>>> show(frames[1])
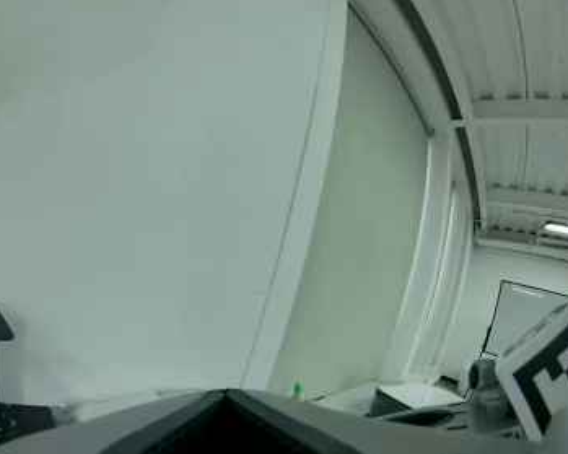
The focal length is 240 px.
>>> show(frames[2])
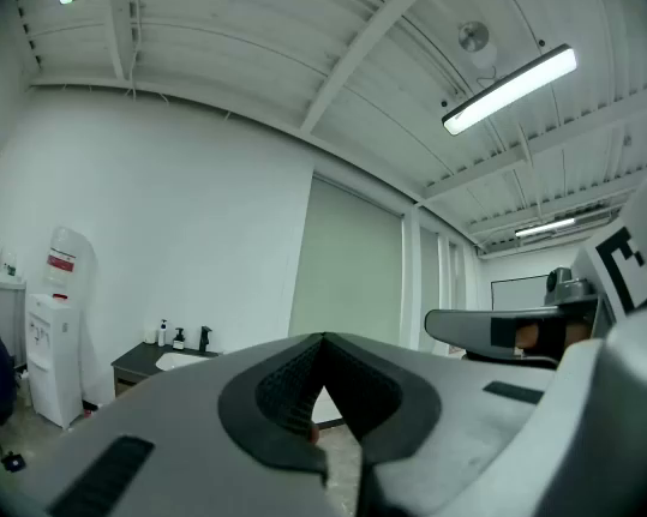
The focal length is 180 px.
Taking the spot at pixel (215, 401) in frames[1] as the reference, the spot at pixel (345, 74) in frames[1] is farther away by 926 mm.
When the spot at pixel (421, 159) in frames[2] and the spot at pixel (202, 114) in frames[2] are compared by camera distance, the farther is the spot at pixel (421, 159) in frames[2].
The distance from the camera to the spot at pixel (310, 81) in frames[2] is 1087 mm.
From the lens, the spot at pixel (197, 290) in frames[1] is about 417 mm away.
